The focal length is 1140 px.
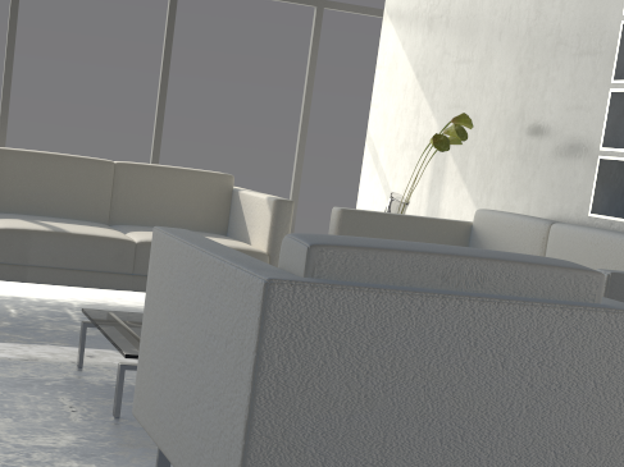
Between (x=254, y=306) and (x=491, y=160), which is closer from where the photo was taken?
(x=254, y=306)

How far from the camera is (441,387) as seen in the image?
1911 millimetres

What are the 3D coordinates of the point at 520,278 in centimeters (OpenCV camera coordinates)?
(36, 8, 202)

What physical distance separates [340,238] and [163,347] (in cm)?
56

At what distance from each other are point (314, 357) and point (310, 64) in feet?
18.9

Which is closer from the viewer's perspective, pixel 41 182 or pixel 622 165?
pixel 622 165

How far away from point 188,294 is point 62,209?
2.97m

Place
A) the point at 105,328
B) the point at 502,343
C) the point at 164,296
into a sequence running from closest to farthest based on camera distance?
the point at 502,343 → the point at 164,296 → the point at 105,328

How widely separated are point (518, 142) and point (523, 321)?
3152mm

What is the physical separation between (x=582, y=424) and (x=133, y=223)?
134 inches

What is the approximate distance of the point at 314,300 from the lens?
5.94 ft

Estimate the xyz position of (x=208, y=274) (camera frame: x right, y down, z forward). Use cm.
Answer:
(-19, 8, 208)

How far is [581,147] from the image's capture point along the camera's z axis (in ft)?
15.0

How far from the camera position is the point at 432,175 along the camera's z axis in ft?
18.8

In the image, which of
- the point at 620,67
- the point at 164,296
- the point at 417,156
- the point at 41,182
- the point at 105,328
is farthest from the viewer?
the point at 417,156

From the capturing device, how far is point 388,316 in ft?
6.11

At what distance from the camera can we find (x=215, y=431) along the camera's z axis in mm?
1945

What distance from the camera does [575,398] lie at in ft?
6.58

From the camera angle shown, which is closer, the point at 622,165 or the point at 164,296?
the point at 164,296

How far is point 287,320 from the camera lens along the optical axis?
1.80 m

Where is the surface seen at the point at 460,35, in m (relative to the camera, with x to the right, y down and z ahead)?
(0.70, -0.94, 5.60)

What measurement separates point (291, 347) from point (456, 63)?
13.1ft

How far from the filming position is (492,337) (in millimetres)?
1935
